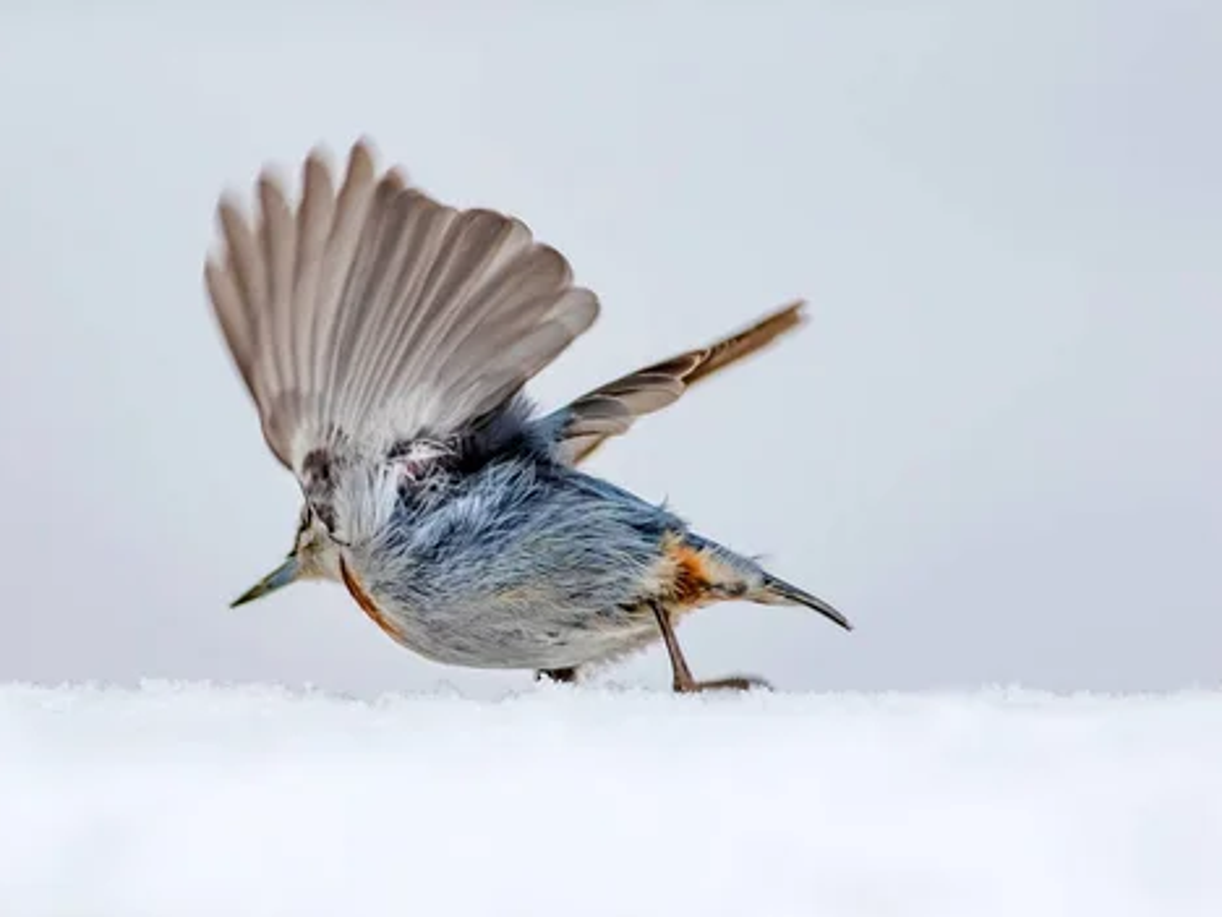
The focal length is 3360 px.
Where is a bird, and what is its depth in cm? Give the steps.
Location: (460, 429)
Edges: (236, 194), (706, 685)
Apparent size = √((706 - 236)² + (685 - 194)²) = 680 px
Real size ≈ 13.0 cm
Distance from the camera = focal length · real size / apparent size = 3360 · 13.0 / 680 = 64.2 cm
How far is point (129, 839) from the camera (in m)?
0.455
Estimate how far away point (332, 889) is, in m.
0.450
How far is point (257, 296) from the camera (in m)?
0.631
